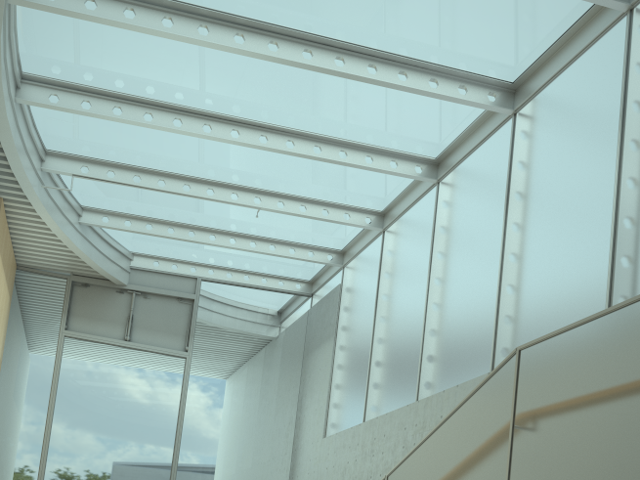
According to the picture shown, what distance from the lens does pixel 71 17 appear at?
24.5 ft

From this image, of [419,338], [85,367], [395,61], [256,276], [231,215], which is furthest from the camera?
[256,276]

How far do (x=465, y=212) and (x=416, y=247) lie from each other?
1277mm

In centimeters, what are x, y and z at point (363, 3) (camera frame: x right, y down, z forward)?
(36, -181, 747)

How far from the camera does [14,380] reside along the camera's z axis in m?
12.7

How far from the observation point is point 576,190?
695 cm

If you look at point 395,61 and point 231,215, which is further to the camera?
point 231,215

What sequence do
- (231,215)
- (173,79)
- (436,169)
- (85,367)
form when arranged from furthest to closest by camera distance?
(85,367) → (231,215) → (436,169) → (173,79)

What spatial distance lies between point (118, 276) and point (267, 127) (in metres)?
5.02

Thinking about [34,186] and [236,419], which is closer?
[34,186]

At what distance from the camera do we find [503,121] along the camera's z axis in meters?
8.64

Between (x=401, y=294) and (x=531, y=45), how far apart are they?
3.45 meters

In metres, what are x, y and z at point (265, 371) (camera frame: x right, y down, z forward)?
(-0.93, 2.16, 13.94)

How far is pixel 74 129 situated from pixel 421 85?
158 inches

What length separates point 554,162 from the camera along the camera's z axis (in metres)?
7.44

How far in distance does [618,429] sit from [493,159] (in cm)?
586

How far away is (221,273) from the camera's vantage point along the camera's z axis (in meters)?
14.3

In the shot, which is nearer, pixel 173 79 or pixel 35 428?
pixel 173 79

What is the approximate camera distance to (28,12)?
7.91m

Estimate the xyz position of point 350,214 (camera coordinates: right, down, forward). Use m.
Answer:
(0.40, -0.30, 11.48)

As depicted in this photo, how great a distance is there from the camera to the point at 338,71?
26.2 feet

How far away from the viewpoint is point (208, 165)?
34.7ft

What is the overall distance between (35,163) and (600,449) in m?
8.44
